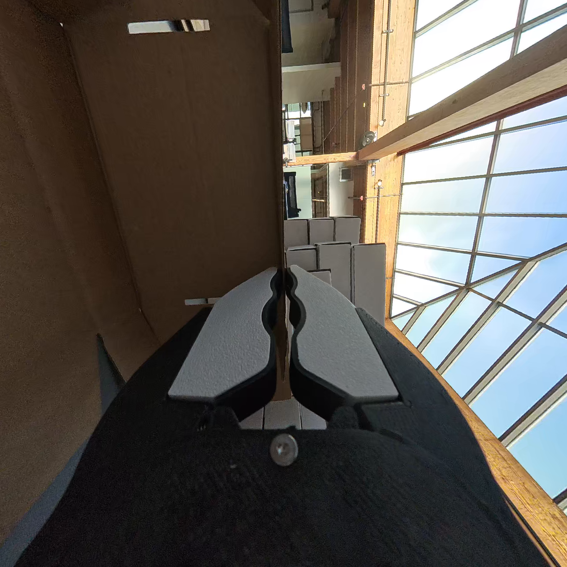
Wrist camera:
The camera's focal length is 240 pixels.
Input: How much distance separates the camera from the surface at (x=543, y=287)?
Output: The camera is 166.7 in from the surface at (x=543, y=287).
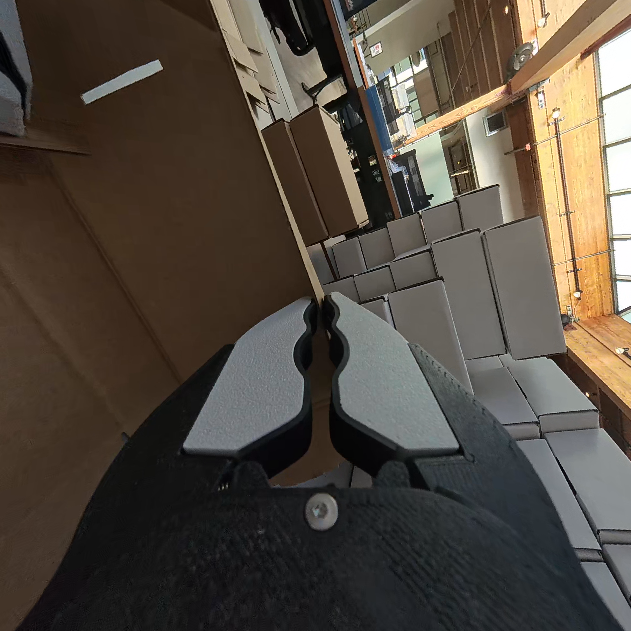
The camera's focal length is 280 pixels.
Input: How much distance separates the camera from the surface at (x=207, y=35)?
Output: The camera is 4.4 in from the surface at (x=207, y=35).
